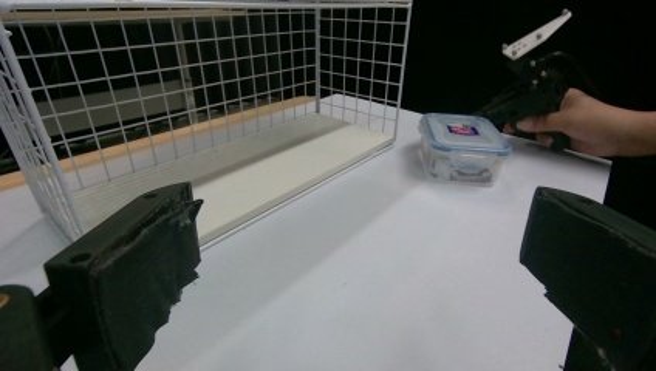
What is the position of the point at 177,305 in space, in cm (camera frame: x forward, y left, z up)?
(23.9, 10.8, -8.6)

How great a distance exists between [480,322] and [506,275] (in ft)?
0.195

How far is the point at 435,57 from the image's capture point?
2.415 feet

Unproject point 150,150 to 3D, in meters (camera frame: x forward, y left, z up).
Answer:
(0.442, 0.234, 0.046)

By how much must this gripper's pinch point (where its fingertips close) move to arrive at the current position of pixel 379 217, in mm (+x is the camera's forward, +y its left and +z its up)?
(228, -43, -24)

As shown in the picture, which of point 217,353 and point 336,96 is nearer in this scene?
point 217,353

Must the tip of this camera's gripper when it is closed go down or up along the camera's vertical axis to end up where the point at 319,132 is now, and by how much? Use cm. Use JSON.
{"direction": "up", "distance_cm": 8.8}

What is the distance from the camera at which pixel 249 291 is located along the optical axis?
9.96 inches

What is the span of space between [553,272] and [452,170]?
333 mm

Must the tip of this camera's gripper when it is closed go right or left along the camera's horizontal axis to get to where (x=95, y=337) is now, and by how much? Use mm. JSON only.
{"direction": "left", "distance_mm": 49}

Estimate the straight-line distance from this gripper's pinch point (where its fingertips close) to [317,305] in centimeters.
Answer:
15.3

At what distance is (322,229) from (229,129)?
0.956 feet

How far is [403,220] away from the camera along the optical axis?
33.7cm

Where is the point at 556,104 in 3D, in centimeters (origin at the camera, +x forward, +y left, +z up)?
(42.9, -29.3, 10.5)

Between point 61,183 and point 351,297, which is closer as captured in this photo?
point 61,183

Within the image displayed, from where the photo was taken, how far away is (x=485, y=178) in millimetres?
399

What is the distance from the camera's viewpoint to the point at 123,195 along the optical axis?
0.335 metres

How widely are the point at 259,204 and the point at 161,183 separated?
4.62 inches

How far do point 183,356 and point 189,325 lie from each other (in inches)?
0.90

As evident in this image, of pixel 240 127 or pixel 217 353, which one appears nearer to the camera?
pixel 217 353

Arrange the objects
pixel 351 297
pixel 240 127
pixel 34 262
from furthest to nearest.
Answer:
1. pixel 240 127
2. pixel 34 262
3. pixel 351 297

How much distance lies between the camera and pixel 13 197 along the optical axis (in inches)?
14.12

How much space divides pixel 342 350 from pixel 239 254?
0.403 feet

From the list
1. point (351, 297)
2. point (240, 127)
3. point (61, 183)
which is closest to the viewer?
point (61, 183)

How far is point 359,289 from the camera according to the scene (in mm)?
257

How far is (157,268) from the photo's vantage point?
7.2cm

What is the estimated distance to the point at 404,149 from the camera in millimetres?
494
